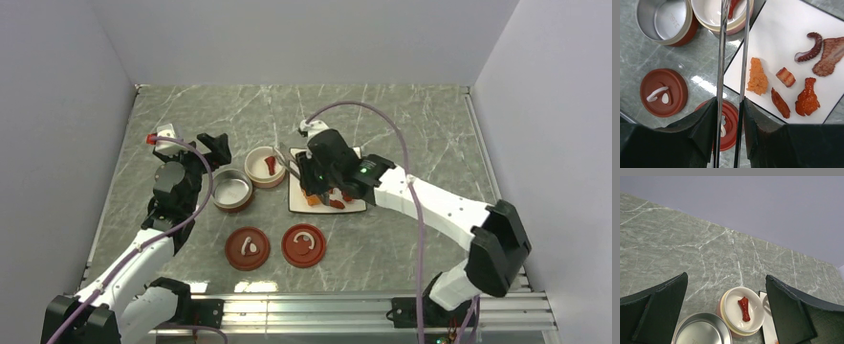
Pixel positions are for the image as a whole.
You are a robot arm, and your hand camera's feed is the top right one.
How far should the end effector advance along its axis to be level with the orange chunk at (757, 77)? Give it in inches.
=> 3.5 in.
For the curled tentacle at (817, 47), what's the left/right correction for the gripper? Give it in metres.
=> 0.155 m to the right.
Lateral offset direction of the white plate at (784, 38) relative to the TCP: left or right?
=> Right.
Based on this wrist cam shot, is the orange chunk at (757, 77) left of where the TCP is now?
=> No.
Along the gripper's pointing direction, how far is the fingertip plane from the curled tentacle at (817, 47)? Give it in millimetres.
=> 130 mm.
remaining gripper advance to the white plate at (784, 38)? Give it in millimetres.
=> 156 mm.
